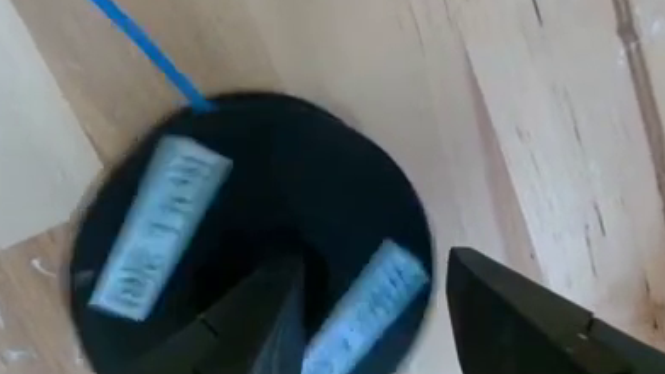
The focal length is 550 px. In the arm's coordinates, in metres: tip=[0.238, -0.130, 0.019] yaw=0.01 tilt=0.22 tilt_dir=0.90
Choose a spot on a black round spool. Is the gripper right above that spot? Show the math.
Black round spool: pixel (318, 198)
Going straight down, the gripper lands at: (375, 269)
Offset right in the image ≈ -0.011 m
Offset up in the image ≈ 0.015 m
Image right, in the arm's axes = (cos(yaw), sin(yaw)) = (cos(0.01), sin(0.01)) = (1.000, 0.010)
Image up, in the arm's axes = (-sin(yaw), cos(yaw)) = (-0.010, 1.000)
Move = offset right · image right + offset up · image up = -0.011 · (1.000, 0.010) + 0.015 · (-0.010, 1.000) = (-0.011, 0.015) m
Goal = tip + move = (0.238, -0.130) + (-0.011, 0.015) = (0.227, -0.115) m
Distance to move = √((-0.011)² + 0.015²) = 0.019 m
Lined up (within 0.02 m)? 0.019 < 0.02, so yes
